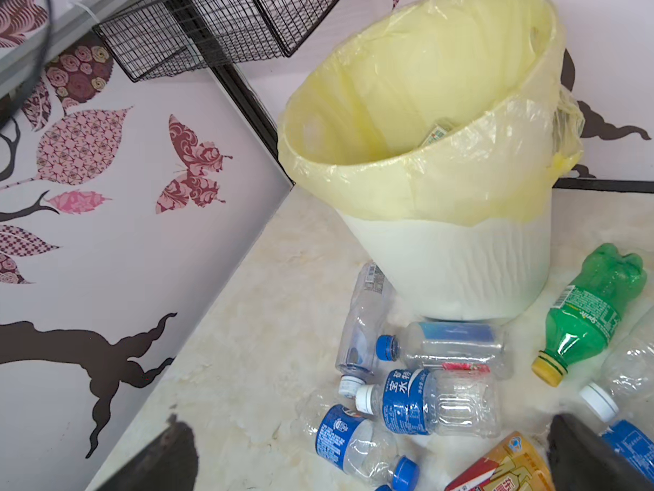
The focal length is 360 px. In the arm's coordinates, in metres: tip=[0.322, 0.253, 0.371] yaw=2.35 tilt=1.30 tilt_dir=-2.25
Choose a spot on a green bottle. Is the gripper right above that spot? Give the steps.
Green bottle: pixel (592, 307)
Where the gripper would land: below the picture
Gap right in the picture ≈ 0.131 m
Gap up in the picture ≈ 0.184 m
Picture right, in the arm's axes = (cos(yaw), sin(yaw)) = (cos(2.35), sin(2.35)) = (-0.703, 0.711)
Picture up, in the arm's axes = (-sin(yaw), cos(yaw)) = (-0.711, -0.703)
Move = gap right × picture right + gap up × picture up = 0.131 × (-0.703, 0.711) + 0.184 × (-0.711, -0.703) = (-0.223, -0.036) m
Target = tip + move = (0.322, 0.253) + (-0.223, -0.036) = (0.099, 0.217) m
Length of the move = √((-0.223)² + (-0.036)²) = 0.226 m
Lined up (within 0.02 m)? 0.226 ≥ 0.02, so no
